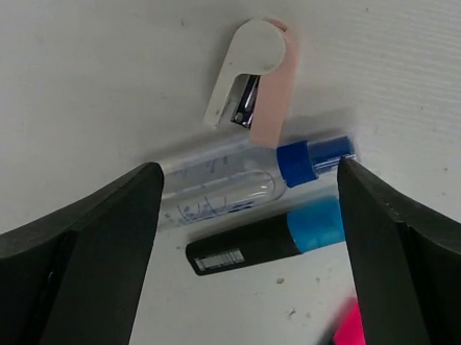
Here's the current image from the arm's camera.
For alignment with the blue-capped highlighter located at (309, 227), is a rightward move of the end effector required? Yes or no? yes
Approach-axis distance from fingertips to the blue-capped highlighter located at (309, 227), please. About 0.021 m along the axis.
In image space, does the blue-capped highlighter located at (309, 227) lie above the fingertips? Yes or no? No.
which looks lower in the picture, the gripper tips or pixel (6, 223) In the picture, pixel (6, 223) appears lower than the gripper tips.
